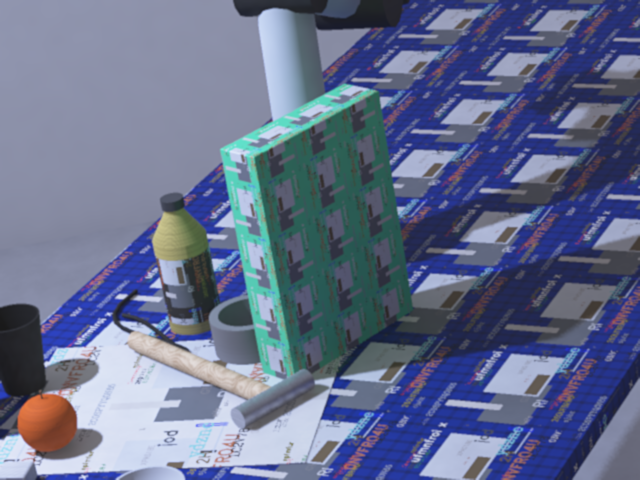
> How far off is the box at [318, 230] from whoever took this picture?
9.1 ft
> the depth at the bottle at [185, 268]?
9.6 ft
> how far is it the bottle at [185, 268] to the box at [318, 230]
0.8 ft
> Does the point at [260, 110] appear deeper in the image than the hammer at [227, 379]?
yes
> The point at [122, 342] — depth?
9.8 ft
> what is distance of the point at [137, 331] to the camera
9.7 ft
